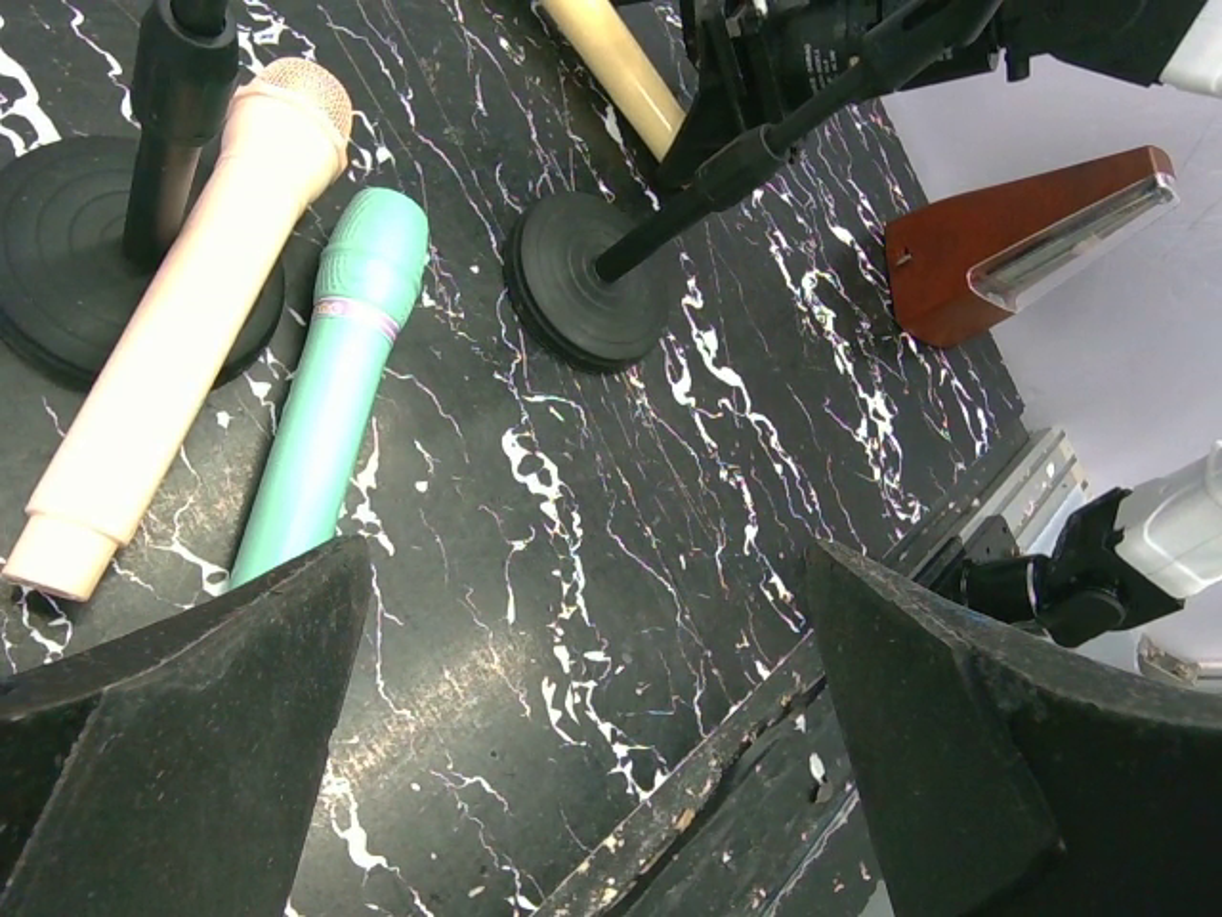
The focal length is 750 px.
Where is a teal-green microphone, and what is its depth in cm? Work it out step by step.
Pixel: (371, 276)
Endpoints: (292, 382), (371, 405)
Size in the image = √((371 - 292)² + (405 - 382)²) = 82 px
Physical size ≈ 3.3 cm
Depth = focal length · physical size / size in the image = 750 · 3.3 / 82 = 30.2 cm
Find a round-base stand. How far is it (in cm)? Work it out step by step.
Pixel: (600, 325)
Endpoints: (514, 229), (661, 335)
Size in the image = √((661 - 514)² + (335 - 229)²) = 181 px
Physical size ≈ 10.6 cm
Depth = focal length · physical size / size in the image = 750 · 10.6 / 181 = 43.9 cm
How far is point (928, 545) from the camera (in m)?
0.59
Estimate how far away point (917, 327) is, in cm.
64.7
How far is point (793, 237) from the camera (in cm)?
58.7
